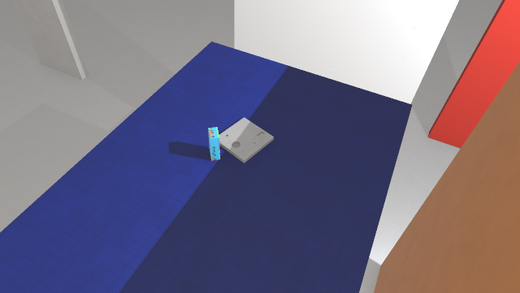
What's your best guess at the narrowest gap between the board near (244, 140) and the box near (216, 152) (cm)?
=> 1.1
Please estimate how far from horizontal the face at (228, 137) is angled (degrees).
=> 0
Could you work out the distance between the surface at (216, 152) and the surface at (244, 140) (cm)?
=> 8.4
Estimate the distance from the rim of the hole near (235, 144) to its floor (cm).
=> 0.8
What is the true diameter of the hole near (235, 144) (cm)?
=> 2.1
